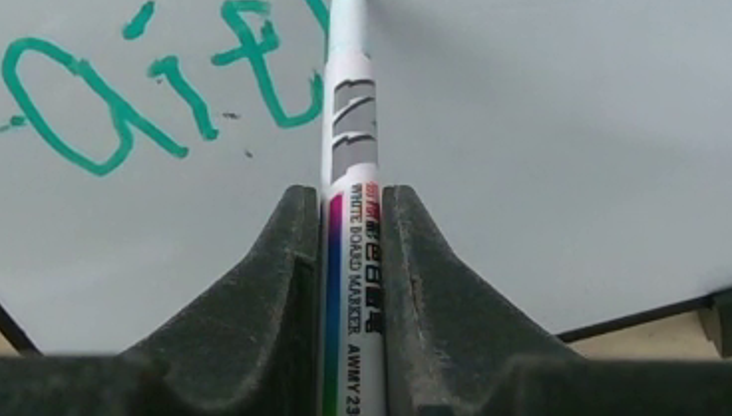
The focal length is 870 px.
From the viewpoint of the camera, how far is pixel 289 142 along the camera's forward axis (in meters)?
0.22

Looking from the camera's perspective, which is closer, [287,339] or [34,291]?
[287,339]

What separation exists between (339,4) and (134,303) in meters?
0.13

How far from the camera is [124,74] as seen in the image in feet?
0.67

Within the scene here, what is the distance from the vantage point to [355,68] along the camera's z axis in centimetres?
16.5

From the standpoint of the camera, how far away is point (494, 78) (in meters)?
0.21

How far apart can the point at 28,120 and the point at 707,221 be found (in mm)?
189

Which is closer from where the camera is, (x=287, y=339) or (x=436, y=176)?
(x=287, y=339)

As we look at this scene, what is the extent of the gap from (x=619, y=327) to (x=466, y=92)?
0.12 meters

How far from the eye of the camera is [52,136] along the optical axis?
215 mm

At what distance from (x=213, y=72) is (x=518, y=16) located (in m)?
0.07

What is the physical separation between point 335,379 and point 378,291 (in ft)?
0.05

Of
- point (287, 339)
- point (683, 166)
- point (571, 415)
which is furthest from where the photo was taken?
point (683, 166)

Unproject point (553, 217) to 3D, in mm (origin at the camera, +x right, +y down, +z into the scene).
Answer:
(53, 2, 248)

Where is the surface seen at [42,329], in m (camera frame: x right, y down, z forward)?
(-0.099, 0.037, 0.268)

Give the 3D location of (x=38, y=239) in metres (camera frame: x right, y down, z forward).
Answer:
(-0.091, 0.009, 0.241)

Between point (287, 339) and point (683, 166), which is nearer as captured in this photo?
point (287, 339)

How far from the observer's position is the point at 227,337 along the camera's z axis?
8.4 cm

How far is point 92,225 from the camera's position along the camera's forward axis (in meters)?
0.24

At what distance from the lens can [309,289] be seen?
104mm

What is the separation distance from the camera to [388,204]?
13.3cm

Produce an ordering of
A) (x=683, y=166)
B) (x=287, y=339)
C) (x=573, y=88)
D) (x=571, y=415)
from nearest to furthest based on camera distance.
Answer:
(x=571, y=415) < (x=287, y=339) < (x=573, y=88) < (x=683, y=166)

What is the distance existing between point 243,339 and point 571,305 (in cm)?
20.8
